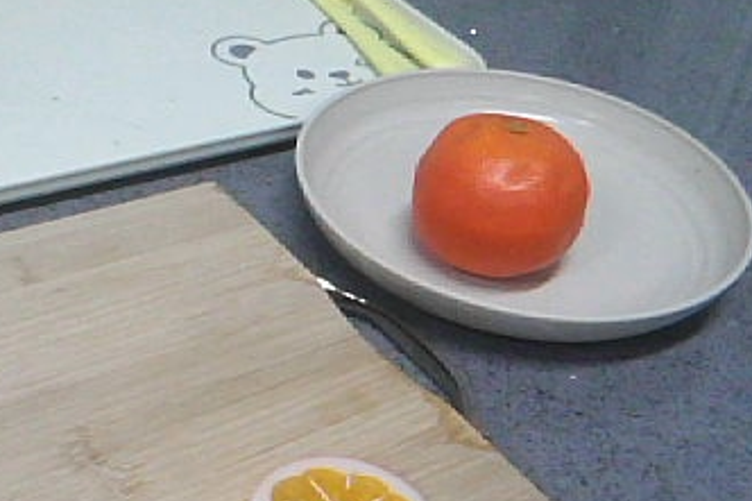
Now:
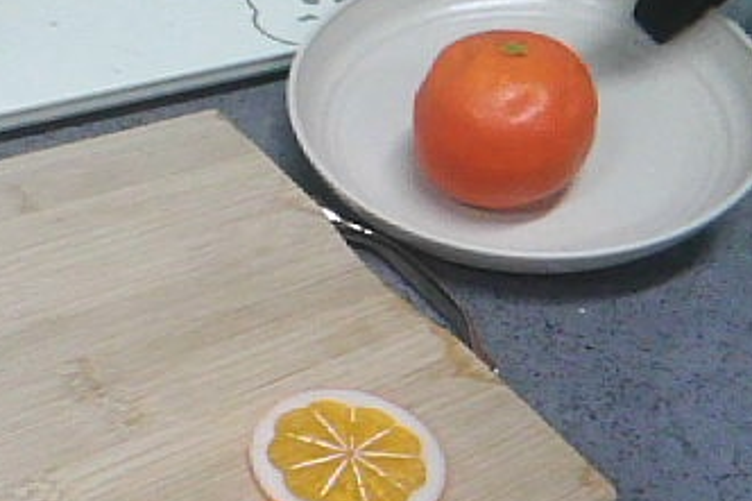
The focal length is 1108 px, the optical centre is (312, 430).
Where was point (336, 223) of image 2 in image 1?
[330, 292]
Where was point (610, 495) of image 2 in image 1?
out of view
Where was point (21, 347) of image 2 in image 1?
[21, 417]
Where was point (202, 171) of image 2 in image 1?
[200, 242]
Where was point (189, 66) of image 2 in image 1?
[187, 139]
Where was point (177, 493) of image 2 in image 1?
out of view
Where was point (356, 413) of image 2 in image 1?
[351, 481]
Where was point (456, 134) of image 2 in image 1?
[458, 203]
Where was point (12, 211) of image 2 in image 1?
[14, 283]
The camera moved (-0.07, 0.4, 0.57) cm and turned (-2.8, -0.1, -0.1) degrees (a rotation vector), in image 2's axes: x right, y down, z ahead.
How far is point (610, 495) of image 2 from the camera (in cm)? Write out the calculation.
Same point in image 1: out of view, so can't triangulate
Estimated depth: about 32.9 cm
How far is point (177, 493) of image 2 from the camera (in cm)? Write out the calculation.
Same point in image 1: out of view, so can't triangulate
Estimated depth: about 31.2 cm
